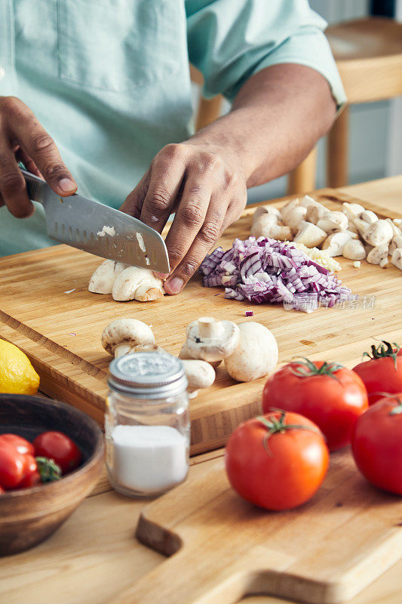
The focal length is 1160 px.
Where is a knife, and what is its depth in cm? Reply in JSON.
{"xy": [99, 227], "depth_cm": 122.6}
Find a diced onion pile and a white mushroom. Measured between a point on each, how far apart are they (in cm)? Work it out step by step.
Diced onion pile: pixel (272, 275), depth: about 124.9 cm
White mushroom: pixel (253, 353), depth: about 98.8 cm
Offset in the image plane: about 8.0 cm
Depth offset = 124.9 - 98.8 = 26.1 cm
Distance = sqrt(offset in the image plane^2 + depth offset^2) = sqrt(8.0^2 + 26.1^2) = 27.3 cm
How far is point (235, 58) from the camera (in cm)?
164.5
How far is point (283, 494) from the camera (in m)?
0.816
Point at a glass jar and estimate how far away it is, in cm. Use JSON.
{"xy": [147, 423], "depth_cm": 87.5}
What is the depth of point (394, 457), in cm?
82.6
